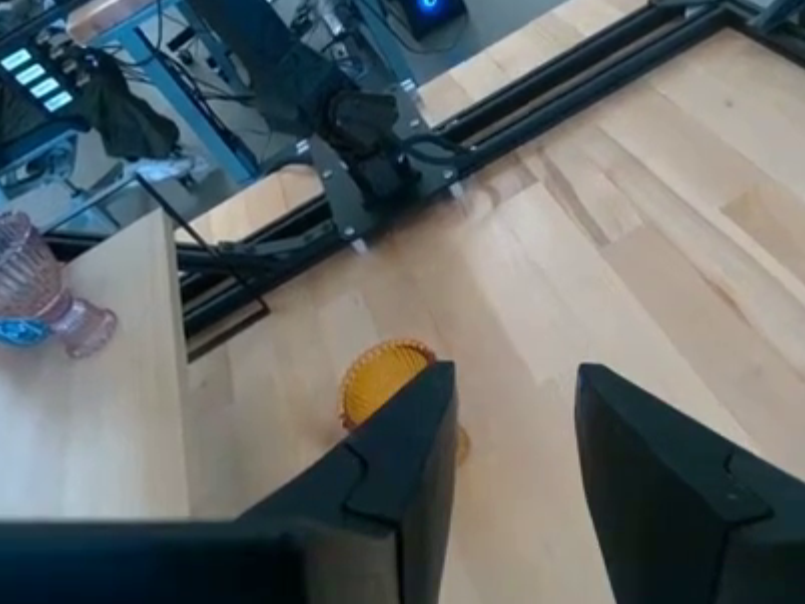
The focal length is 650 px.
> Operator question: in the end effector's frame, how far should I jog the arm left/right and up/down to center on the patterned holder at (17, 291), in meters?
0.296 m to the left, 0.095 m down.
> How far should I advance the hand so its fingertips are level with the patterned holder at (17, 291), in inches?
11.3 in.
